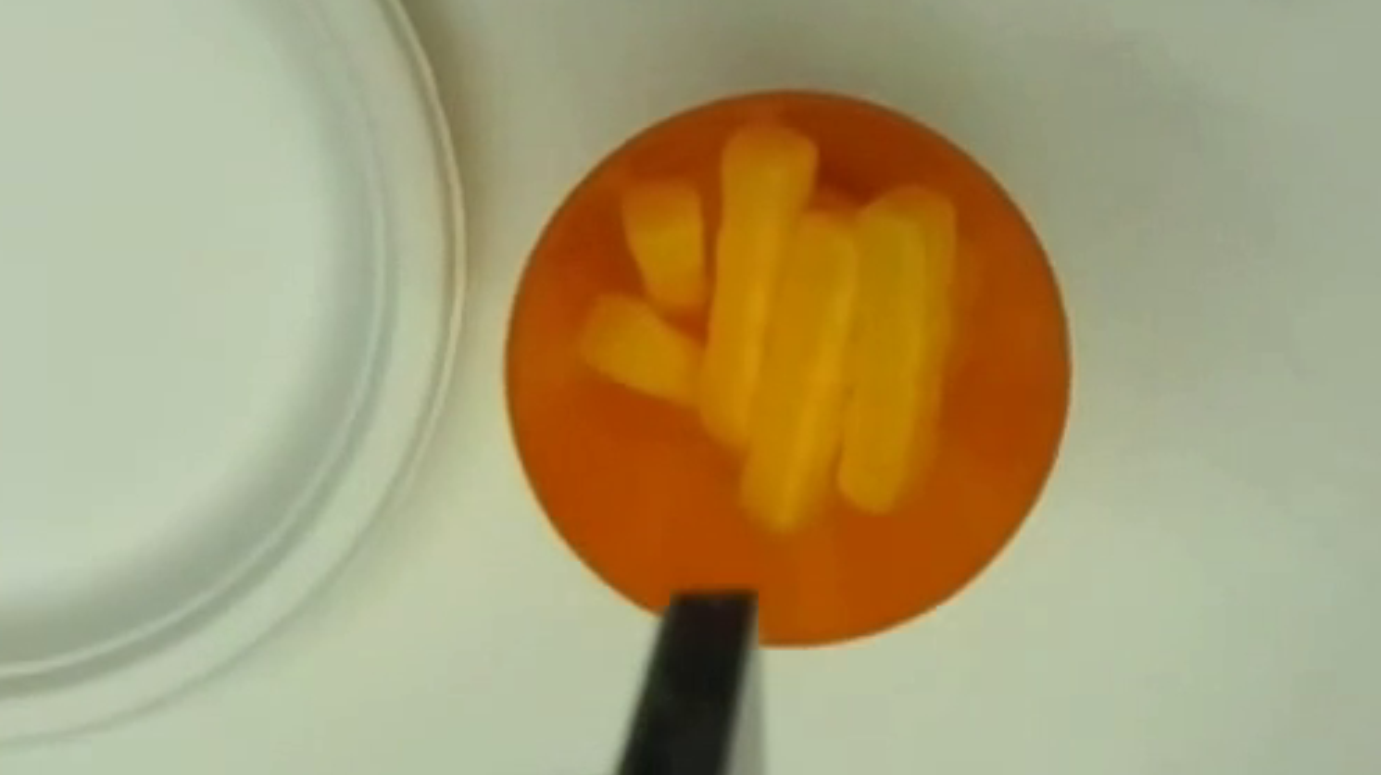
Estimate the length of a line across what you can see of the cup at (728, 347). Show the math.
Real span ≈ 8.4 cm
Endpoints: (517, 289), (1060, 439)
Apparent span = √((1060 − 517)² + (439 − 289)²) = 563 px
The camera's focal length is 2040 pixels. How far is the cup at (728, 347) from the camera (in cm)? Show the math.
Distance from the camera = focal length × real span ÷ apparent span = 2040 × 8.4 ÷ 563 = 30.4 cm
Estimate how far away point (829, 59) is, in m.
0.35
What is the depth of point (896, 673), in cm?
37.9
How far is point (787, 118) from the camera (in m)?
0.30
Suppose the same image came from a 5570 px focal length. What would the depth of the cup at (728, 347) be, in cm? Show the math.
Distance from the camera = focal length × real span ÷ apparent span = 5570 × 8.4 ÷ 563 = 83.1 cm
